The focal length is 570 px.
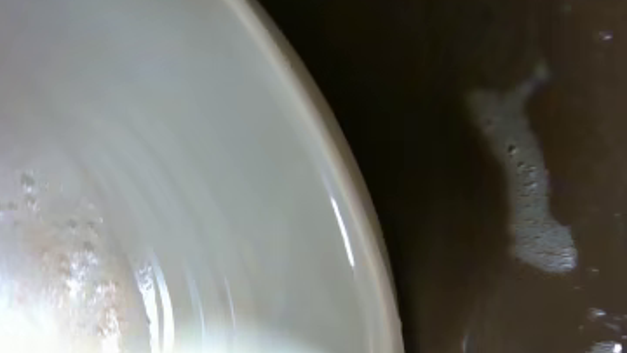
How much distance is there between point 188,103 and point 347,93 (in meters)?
0.027

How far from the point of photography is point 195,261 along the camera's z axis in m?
0.107

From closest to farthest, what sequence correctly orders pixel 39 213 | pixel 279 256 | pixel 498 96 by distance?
pixel 498 96
pixel 279 256
pixel 39 213

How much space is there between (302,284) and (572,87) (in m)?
0.055

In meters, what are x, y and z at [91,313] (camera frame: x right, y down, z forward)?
(-0.045, 0.029, 0.123)

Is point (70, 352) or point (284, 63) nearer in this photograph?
point (284, 63)

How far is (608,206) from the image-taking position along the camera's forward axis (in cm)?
7.7

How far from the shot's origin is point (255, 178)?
9.7 centimetres

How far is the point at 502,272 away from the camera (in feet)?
0.288

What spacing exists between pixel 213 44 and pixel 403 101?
0.103 feet

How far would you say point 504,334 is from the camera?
0.300 ft

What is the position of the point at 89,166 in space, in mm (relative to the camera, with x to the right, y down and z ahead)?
(-40, -2, 111)

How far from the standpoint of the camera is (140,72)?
0.325 ft

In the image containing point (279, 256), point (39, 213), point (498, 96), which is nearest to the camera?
point (498, 96)

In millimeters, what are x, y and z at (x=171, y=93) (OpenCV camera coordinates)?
(-23, -14, 98)

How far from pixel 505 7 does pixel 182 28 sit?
0.050 metres

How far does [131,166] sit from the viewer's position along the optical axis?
0.106 m

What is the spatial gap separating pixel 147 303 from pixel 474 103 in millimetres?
75

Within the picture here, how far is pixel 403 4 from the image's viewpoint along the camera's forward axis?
0.081 metres

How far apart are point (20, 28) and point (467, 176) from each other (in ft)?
0.261

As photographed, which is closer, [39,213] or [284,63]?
[284,63]

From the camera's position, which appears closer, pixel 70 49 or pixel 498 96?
pixel 498 96

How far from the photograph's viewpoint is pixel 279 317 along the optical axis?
0.339 feet
